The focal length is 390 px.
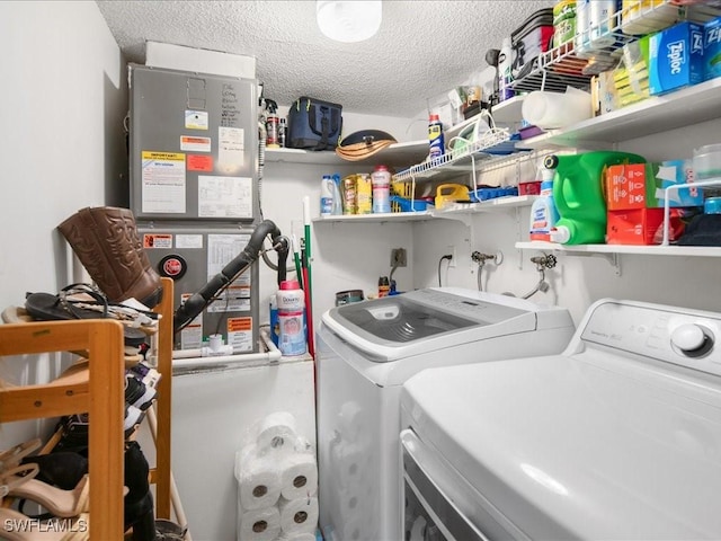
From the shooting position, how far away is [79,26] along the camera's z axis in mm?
1458

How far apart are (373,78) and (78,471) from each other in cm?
224

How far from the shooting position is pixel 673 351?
1.01m

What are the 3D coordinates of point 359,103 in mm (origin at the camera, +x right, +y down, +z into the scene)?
(-4, -1145, 2668)

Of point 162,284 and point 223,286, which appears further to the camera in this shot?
point 223,286

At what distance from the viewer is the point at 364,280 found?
2922mm

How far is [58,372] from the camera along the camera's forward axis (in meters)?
1.24

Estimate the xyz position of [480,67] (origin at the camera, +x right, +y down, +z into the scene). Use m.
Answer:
(0.67, -1.13, 2.17)

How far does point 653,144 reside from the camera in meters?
1.32

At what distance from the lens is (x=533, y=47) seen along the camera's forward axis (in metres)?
1.34

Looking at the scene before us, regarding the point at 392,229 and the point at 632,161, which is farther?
the point at 392,229

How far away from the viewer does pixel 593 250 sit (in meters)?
1.17

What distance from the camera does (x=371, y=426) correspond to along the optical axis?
1.21 meters

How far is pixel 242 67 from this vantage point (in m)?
2.04

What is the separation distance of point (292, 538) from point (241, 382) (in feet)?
2.40

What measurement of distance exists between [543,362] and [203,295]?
142 cm

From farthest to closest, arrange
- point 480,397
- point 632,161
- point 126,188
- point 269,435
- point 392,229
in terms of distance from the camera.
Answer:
point 392,229
point 126,188
point 269,435
point 632,161
point 480,397

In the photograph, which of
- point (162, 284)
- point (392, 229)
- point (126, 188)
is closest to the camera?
point (162, 284)

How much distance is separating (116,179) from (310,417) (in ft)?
5.24

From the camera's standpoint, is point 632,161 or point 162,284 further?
point 162,284

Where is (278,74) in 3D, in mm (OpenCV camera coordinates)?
(-470, -1125, 2244)

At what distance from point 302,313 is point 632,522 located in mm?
1680

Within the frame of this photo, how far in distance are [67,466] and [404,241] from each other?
2478mm
